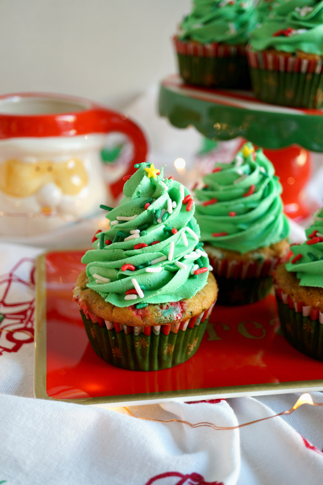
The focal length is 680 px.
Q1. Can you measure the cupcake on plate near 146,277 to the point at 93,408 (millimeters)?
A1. 65 mm

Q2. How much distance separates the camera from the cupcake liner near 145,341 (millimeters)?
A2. 334 mm

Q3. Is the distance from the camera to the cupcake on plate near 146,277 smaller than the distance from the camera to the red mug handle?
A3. Yes

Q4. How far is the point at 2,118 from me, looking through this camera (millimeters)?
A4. 448 mm

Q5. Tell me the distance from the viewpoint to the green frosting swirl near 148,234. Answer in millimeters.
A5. 325 mm

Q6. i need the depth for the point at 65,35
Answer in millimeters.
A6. 633 mm

